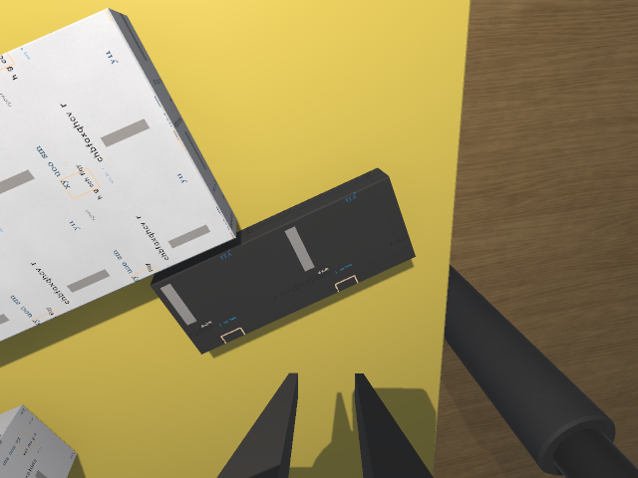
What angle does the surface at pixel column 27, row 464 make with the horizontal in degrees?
90 deg
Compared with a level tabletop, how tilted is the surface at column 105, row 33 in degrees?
0 deg
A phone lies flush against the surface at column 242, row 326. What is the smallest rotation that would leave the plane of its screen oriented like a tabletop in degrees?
0 deg
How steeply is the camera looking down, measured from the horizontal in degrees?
64 deg
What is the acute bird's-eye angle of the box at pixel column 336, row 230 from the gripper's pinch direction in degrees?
22 deg
